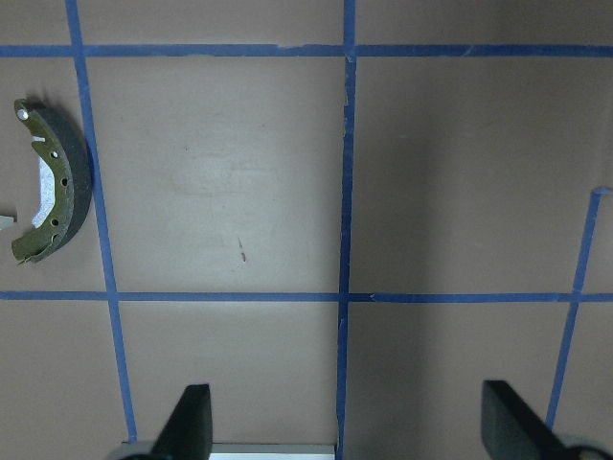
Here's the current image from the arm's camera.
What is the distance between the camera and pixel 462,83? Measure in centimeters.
39.7 centimeters
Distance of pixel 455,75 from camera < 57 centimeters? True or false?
true
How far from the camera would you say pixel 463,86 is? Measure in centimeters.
39.7 centimeters
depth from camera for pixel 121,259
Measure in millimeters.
450 millimeters
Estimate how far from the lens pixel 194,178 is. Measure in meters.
0.425 meters
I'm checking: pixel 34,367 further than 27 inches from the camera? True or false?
false
